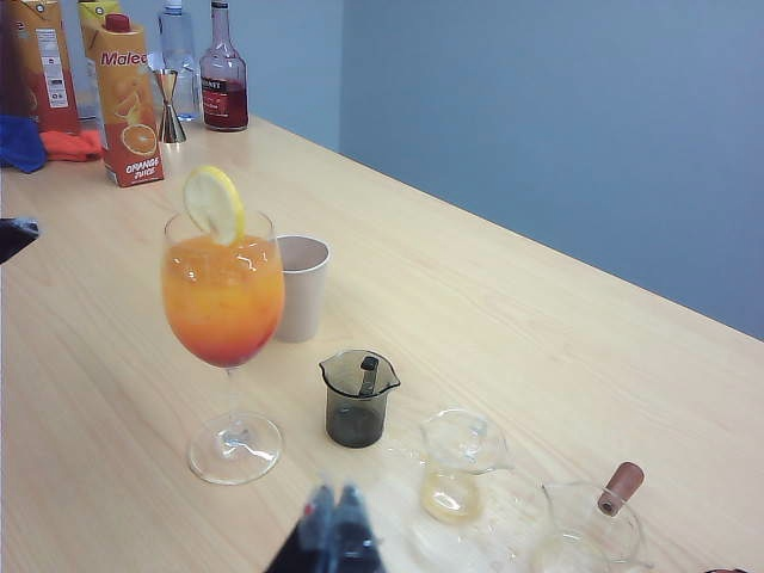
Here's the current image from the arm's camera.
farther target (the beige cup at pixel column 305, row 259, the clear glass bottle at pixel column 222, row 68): the clear glass bottle
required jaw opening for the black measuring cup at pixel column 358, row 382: 2 in
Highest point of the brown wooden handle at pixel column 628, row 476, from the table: 2 in
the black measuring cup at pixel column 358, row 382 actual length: 3 in
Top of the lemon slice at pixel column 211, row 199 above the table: 9 in
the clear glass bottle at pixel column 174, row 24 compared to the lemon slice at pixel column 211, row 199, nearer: the lemon slice
